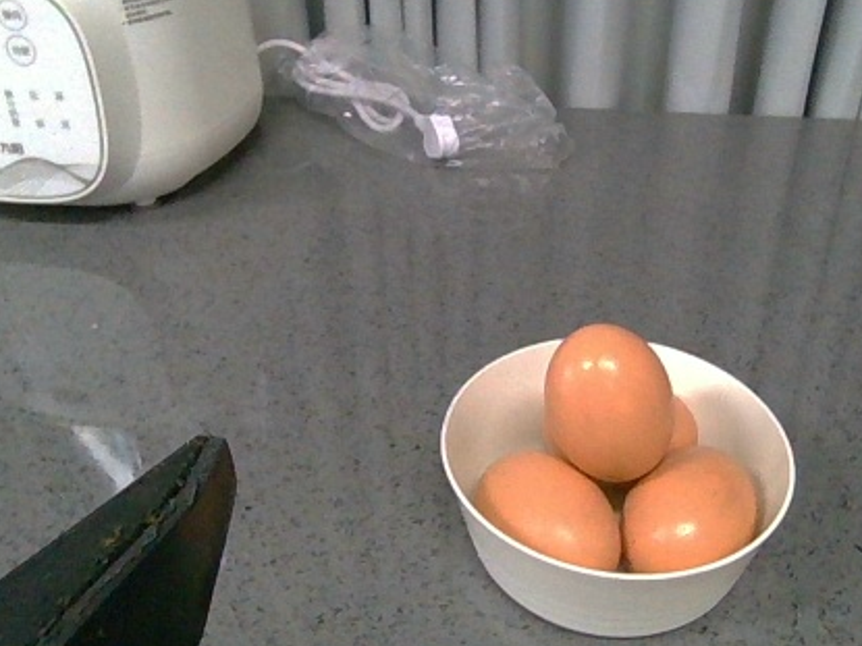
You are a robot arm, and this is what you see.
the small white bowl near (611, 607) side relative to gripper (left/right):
Right
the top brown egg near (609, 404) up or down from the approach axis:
Down
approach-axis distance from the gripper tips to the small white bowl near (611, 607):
92 mm
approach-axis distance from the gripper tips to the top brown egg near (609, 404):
131 mm
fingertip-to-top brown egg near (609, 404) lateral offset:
30 mm to the right
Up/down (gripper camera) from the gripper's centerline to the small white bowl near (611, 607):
Down
